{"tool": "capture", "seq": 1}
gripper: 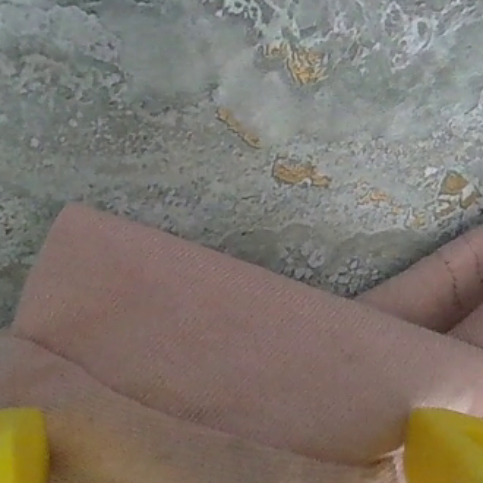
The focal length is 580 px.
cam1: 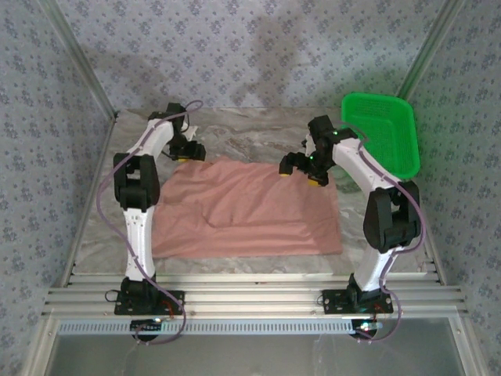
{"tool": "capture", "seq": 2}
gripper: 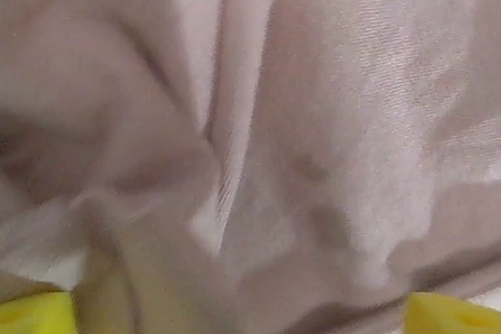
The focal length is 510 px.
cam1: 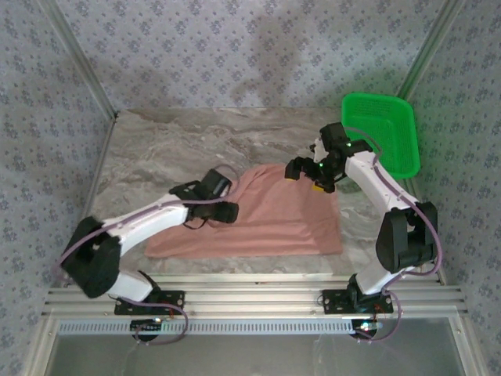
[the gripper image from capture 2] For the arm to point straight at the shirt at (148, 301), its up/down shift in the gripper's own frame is one centimetre up.
